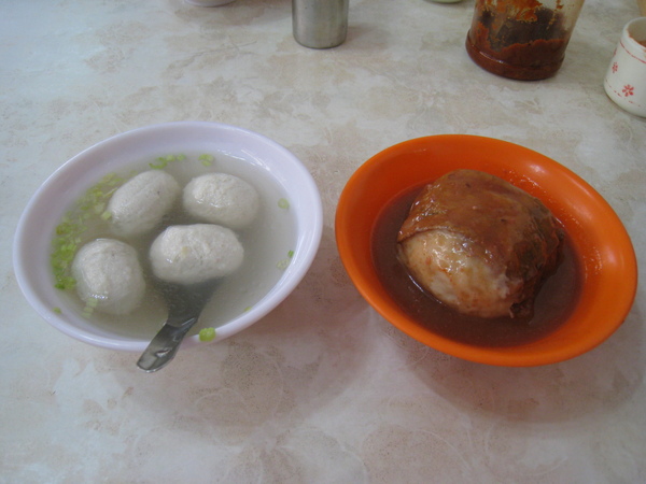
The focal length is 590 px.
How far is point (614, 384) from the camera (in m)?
0.28
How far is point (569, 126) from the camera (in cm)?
40.6
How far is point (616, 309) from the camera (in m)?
0.25
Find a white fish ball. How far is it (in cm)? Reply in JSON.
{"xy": [195, 253], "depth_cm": 28.1}
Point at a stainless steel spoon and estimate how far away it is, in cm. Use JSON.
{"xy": [176, 321], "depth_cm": 26.3}
